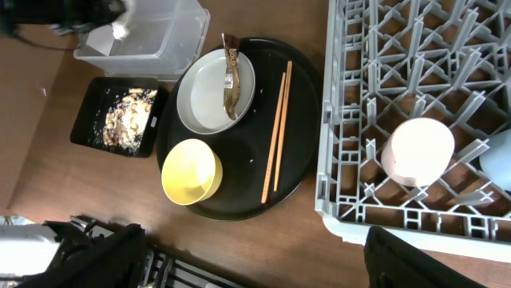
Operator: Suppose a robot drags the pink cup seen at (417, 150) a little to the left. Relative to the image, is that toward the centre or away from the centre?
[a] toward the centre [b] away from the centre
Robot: a
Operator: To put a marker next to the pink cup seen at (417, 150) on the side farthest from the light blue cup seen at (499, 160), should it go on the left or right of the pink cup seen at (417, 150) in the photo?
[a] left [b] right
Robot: a
